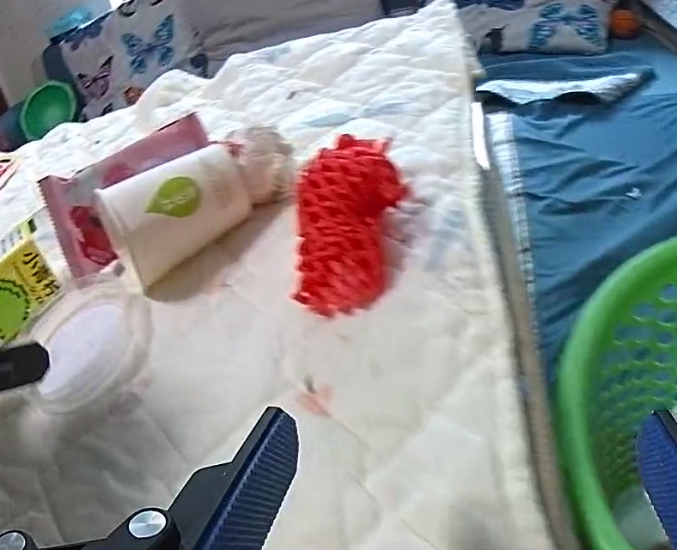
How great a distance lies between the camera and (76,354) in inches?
11.73

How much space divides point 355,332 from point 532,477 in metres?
0.106

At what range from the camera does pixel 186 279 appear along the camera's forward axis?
0.317 m

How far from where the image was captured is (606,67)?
106.5 cm

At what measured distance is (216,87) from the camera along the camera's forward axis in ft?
1.893

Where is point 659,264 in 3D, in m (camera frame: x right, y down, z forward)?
(0.182, -0.006, 0.263)

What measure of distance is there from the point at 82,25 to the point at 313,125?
174.1 centimetres

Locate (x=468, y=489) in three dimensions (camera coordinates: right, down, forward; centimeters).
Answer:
(4.3, 7.6, 17.3)

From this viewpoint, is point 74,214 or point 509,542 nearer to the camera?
point 509,542

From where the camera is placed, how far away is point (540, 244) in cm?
70.5

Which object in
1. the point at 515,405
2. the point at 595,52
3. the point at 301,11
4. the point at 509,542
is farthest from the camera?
the point at 301,11

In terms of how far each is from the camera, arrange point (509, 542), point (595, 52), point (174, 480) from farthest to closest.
point (595, 52)
point (174, 480)
point (509, 542)

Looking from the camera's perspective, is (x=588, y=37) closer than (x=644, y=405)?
No

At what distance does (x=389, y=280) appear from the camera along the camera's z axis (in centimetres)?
26.2

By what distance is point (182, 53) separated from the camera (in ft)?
5.261

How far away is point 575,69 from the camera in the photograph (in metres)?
1.093

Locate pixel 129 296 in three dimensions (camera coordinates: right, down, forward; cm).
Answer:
(-13.6, 1.4, 32.3)

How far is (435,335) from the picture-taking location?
0.229m

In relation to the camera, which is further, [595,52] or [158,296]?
[595,52]

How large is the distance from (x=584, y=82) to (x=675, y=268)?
3.068ft

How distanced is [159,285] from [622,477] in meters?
0.344

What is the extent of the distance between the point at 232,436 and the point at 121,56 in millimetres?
1763

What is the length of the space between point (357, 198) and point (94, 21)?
183.7 cm
